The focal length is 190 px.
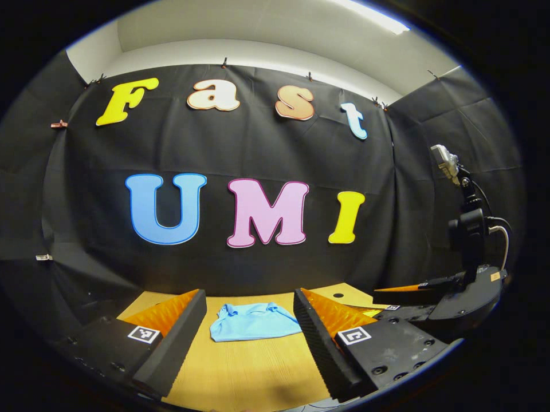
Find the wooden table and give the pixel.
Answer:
(241, 372)

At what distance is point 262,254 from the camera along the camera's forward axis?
747 mm

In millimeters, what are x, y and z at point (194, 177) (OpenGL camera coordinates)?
(-304, 125, -651)

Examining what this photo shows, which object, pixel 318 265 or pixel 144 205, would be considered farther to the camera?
pixel 318 265

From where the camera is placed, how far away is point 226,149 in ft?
2.280

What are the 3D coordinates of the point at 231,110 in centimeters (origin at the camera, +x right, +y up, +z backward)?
(-17.8, 48.2, -69.7)

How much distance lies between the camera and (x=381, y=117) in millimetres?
923

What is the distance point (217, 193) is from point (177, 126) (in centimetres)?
37.5

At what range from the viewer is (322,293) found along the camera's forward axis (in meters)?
0.796

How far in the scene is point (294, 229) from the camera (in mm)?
774

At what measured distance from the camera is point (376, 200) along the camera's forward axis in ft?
2.920

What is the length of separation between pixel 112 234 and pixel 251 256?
0.623 meters

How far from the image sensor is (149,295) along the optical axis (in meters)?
0.609

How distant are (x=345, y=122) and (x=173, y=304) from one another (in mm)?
1045

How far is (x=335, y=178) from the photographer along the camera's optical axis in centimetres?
82.3

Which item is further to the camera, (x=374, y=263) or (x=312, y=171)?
(x=374, y=263)

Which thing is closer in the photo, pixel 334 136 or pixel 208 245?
pixel 208 245

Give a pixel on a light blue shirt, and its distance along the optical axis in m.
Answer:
[254, 321], 0.546 m

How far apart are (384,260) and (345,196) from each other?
0.516m
